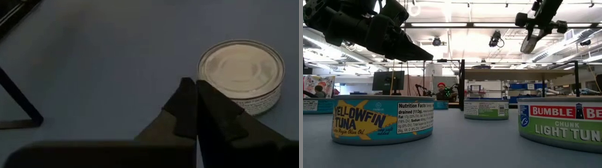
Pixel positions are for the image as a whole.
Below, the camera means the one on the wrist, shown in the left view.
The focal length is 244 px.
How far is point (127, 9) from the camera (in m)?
0.459
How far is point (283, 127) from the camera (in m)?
0.221
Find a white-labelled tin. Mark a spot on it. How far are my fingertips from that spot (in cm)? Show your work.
Where the fingertips would meet: pixel (200, 92), depth ~ 11.0 cm
White-labelled tin: pixel (243, 75), depth ~ 23.7 cm
Ahead = object depth - fingertip depth = 23.7 - 11.0 = 12.7 cm
Right of the fingertips ~ 5.4 cm
Down from the fingertips ~ 0.5 cm
Straight-line distance = sqrt(ahead**2 + right**2 + down**2) = sqrt(12.7**2 + 5.4**2 + 0.5**2) = 13.8 cm
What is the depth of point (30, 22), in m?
0.495
